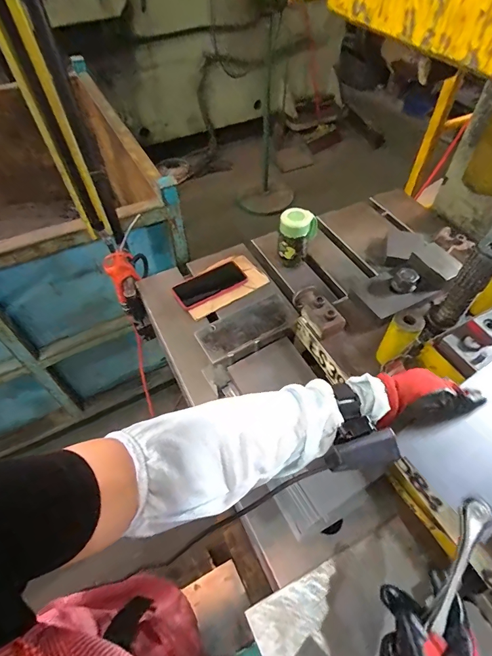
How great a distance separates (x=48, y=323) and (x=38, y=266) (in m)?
0.33

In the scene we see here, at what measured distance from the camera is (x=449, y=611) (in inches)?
11.95

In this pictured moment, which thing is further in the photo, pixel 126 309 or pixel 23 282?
pixel 23 282

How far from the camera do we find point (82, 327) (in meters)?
1.36

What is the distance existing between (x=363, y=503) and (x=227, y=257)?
60.2 centimetres

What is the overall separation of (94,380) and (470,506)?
58.70 inches

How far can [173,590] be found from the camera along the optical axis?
738mm

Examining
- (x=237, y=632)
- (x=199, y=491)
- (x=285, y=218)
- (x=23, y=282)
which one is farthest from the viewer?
(x=237, y=632)

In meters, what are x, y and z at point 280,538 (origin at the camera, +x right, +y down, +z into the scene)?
(0.051, 0.312, 0.545)

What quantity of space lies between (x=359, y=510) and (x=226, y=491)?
33.5 centimetres

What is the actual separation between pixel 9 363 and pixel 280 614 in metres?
1.11

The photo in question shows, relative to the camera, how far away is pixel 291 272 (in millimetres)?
919

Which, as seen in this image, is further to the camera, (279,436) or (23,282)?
(23,282)

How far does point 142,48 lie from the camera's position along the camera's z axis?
2213mm

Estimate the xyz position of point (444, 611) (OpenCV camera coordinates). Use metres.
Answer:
(0.163, 0.233, 0.302)

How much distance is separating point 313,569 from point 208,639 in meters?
0.92

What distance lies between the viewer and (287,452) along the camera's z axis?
14.01 inches

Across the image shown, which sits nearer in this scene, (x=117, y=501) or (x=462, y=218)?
(x=117, y=501)

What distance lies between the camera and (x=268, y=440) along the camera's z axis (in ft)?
1.13

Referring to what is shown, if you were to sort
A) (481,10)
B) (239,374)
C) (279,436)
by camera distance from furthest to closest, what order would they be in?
(239,374), (279,436), (481,10)

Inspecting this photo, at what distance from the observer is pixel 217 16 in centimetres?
208.8

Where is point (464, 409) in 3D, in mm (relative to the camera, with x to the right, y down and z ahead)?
(247, 91, 414)

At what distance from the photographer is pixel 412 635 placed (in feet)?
0.92
